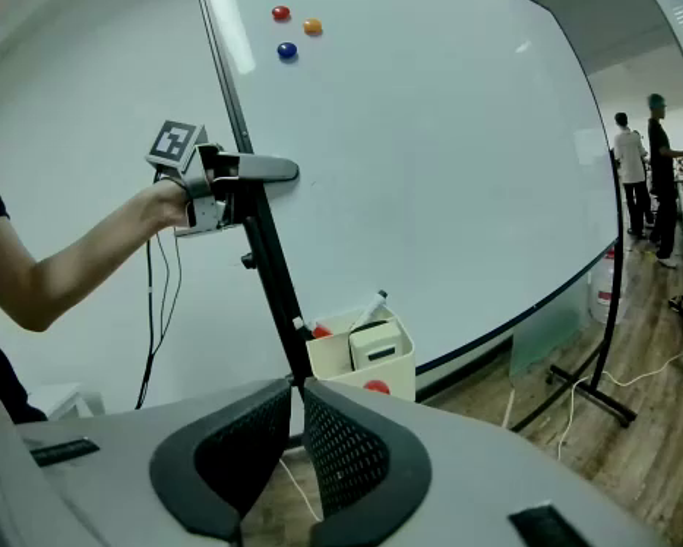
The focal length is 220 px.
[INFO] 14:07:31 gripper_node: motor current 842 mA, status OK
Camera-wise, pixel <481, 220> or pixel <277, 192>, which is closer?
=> pixel <277, 192>
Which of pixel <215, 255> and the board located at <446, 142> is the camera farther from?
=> pixel <215, 255>
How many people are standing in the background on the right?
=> Two people are standing in the background on the right.
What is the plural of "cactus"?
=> The plural of "cactus" is "cacti" or "cactuses".
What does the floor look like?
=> The floor looks like brown wood planks.
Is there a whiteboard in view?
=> Yes, there is a large whiteboard in view.
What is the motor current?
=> 842 mA
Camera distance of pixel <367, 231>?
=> around 310 millimeters
